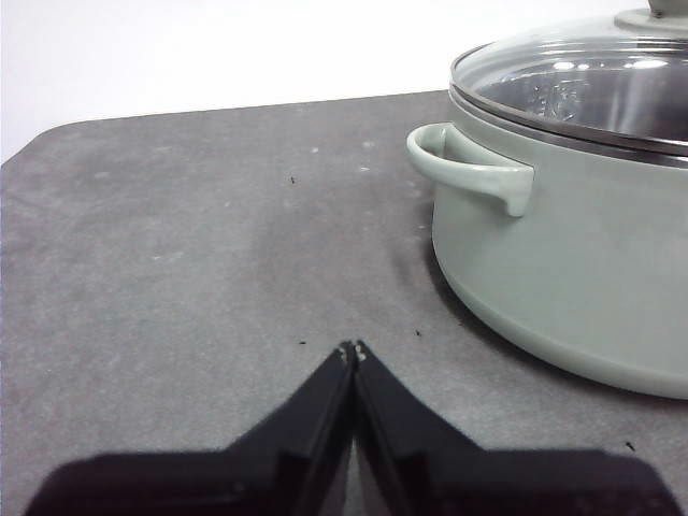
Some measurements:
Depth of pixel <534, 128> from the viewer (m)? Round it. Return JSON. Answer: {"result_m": 0.21}
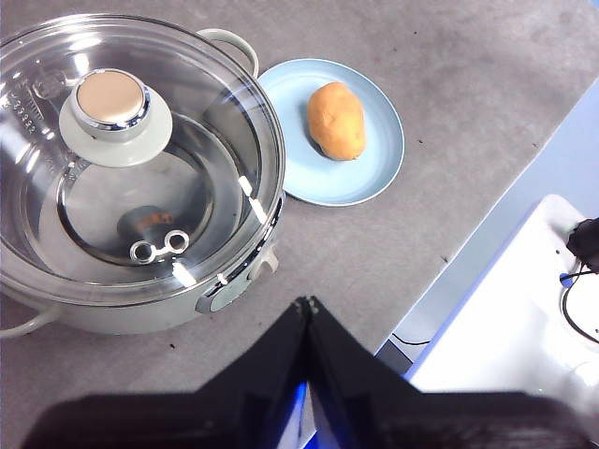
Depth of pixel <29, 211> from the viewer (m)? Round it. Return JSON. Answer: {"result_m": 0.36}
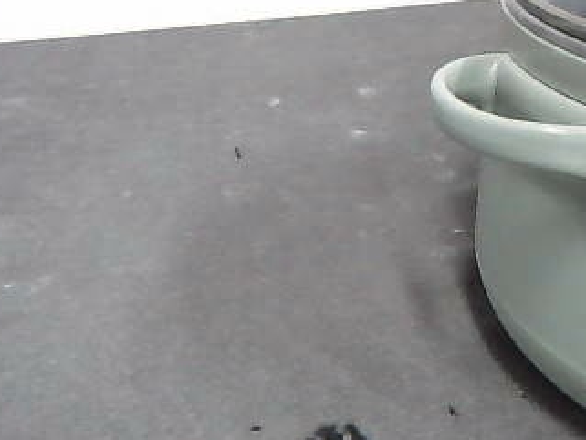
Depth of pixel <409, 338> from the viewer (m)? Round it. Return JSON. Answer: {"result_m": 0.34}
